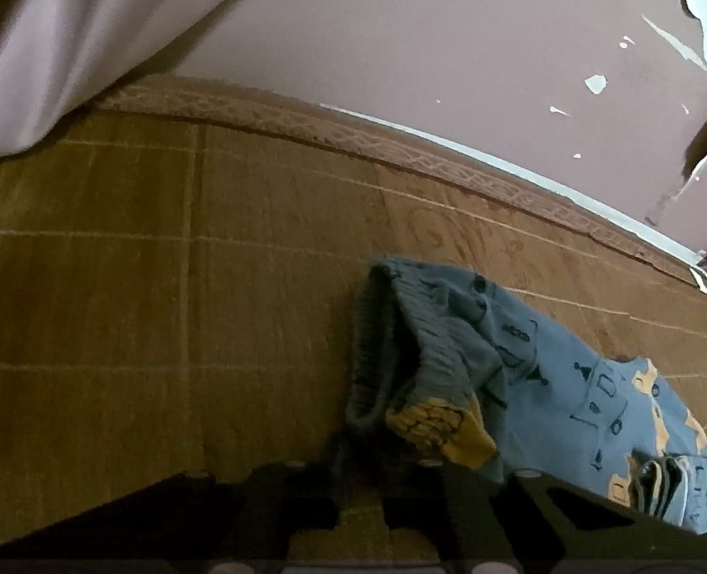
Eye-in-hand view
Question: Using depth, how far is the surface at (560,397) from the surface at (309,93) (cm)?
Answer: 29

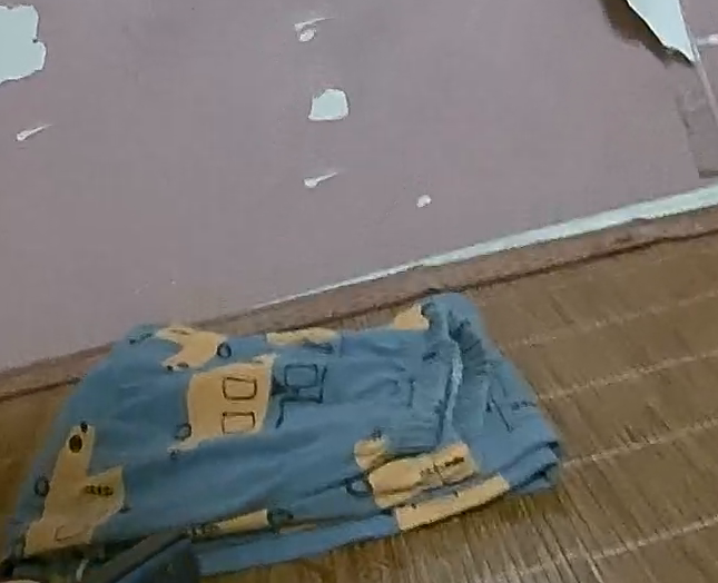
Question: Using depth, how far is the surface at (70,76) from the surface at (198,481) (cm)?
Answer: 37

